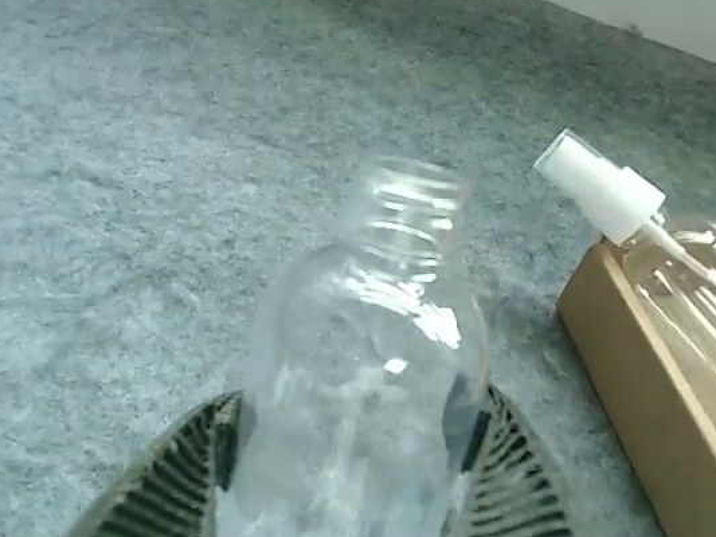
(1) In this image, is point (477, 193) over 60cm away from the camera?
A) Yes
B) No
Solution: B
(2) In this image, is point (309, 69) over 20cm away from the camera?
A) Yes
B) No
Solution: A
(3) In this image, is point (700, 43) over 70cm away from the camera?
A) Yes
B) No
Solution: B
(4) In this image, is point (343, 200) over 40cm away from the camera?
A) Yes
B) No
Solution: B
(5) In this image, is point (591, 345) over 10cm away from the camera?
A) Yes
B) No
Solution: A
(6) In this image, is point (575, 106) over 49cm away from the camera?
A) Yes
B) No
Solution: B
